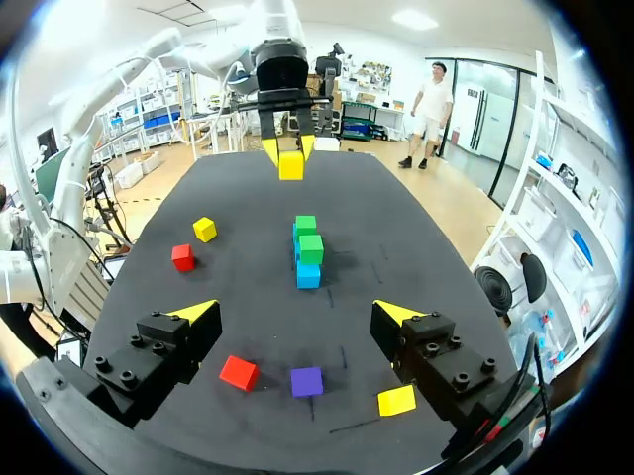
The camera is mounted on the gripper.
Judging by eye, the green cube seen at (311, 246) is 28 cm from the camera.
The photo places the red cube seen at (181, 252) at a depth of 29 cm.
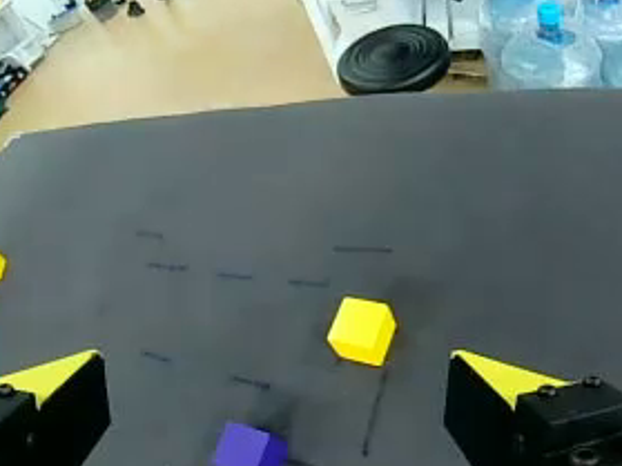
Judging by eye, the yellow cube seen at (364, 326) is 27 cm from the camera.
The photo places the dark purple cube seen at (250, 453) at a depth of 24 cm.
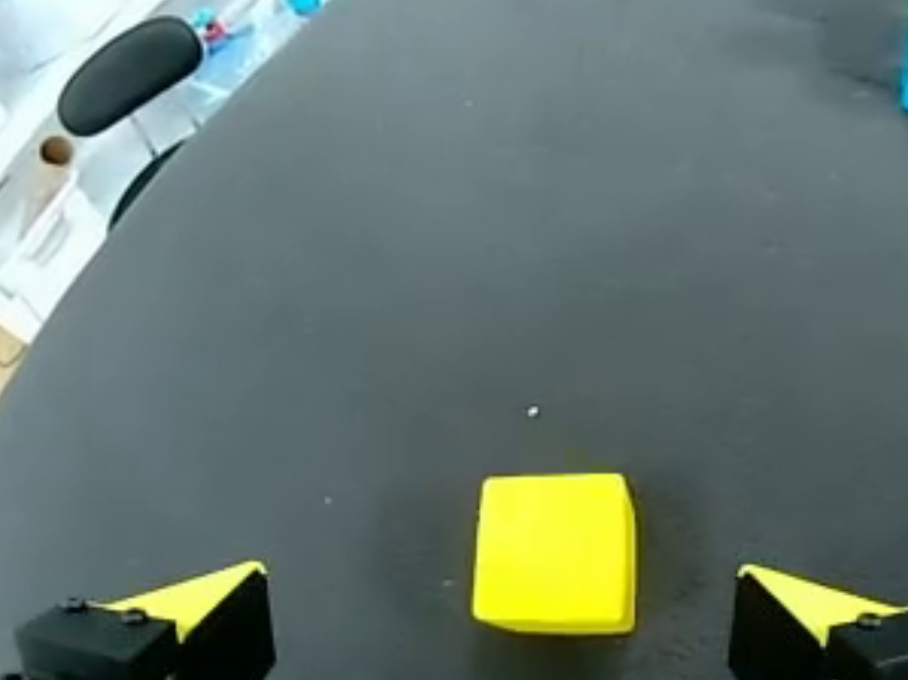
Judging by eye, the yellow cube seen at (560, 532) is 12 cm from the camera.
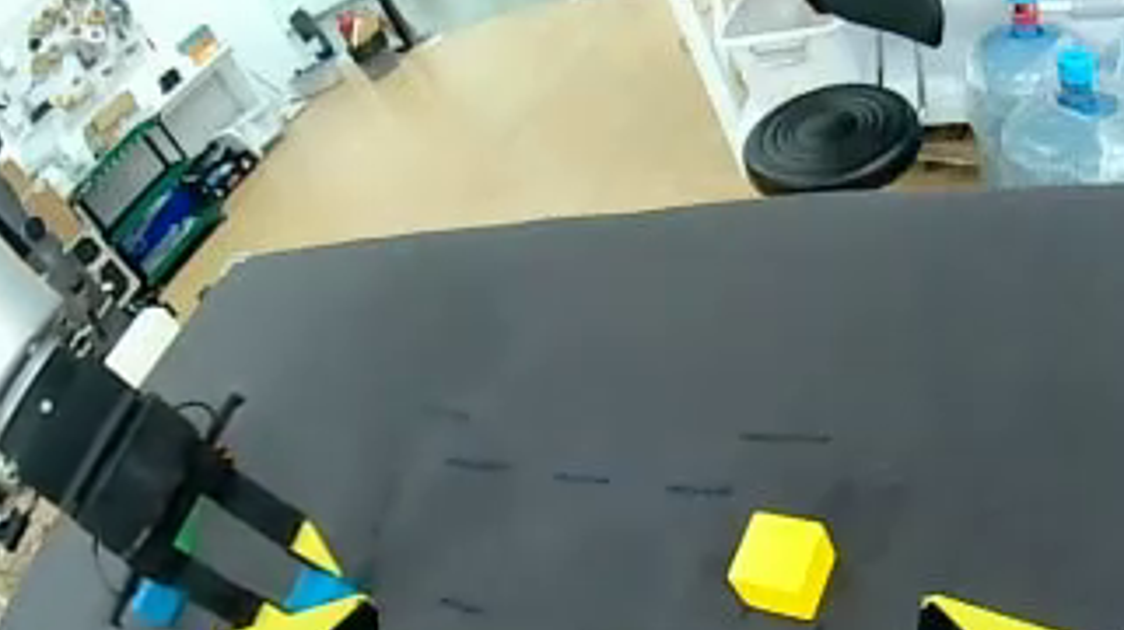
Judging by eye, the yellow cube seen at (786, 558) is 27 cm from the camera.
